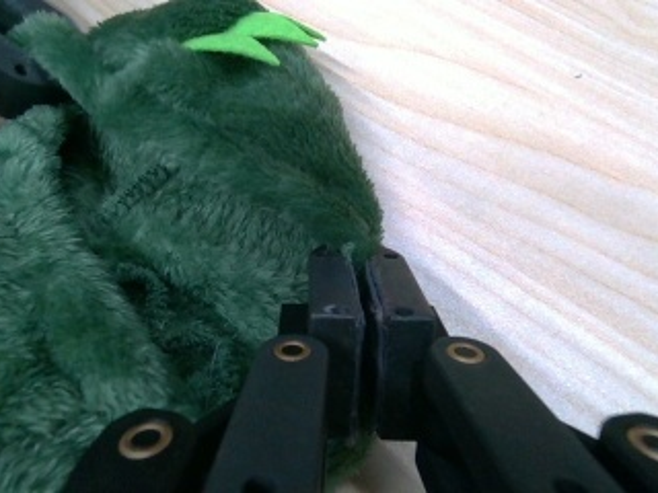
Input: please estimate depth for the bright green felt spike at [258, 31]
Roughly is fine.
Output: 4 inches
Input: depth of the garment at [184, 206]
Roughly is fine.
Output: 4 inches
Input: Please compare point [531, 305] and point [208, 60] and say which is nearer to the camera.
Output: Point [208, 60]
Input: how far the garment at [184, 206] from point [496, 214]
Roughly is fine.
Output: 3 inches
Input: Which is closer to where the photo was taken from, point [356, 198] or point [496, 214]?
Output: Point [356, 198]
